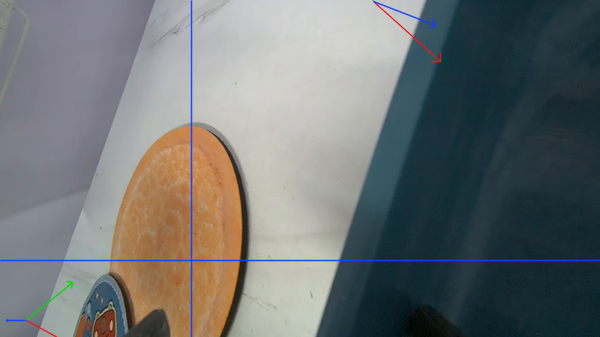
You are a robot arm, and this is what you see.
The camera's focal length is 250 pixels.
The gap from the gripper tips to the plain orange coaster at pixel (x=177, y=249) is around 16 centimetres.
